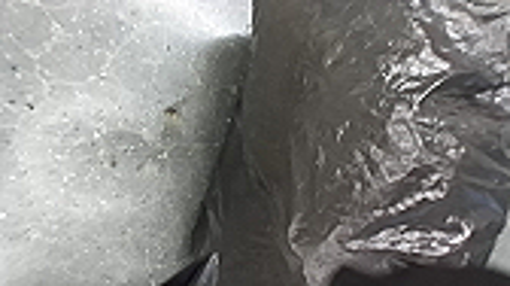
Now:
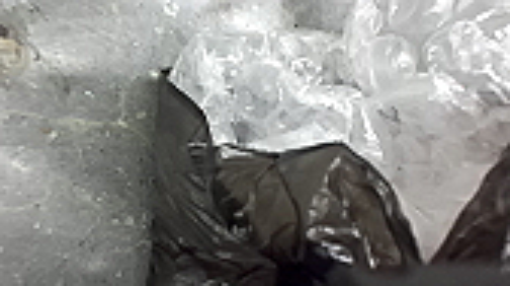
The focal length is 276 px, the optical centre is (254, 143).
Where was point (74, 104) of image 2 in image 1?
[194, 138]
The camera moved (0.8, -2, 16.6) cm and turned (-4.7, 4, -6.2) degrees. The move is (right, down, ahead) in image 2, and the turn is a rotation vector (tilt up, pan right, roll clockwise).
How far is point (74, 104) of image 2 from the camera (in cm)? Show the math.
Same point in image 1: (194, 138)
Lens distortion: small
Without the rotation = (194, 138) rotated by (4.7, -4, 6.2) degrees = (175, 107)
Parallax in x = 175 − 74 = 101 px
Pixels from centre = 175 − 254 = -79 px
Depth = (focal length × move right − pixels from centre × move ahead) / parallax = (276 × 0.8 − (-79) × 16.6) / 101 = (220.8 − (-1311.4)) / 101 = 1532.2 / 101 = 15.2 cm
